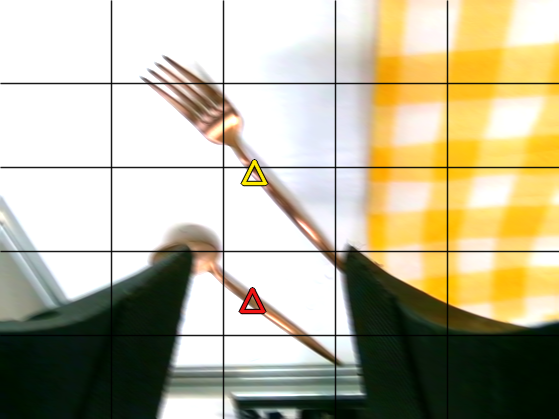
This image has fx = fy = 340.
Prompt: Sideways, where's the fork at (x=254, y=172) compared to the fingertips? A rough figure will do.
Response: 1 centimetre left.

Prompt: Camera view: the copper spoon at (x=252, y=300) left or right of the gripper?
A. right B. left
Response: B. left

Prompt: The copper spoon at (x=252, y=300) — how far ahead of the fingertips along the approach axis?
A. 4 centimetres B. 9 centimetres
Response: A. 4 centimetres

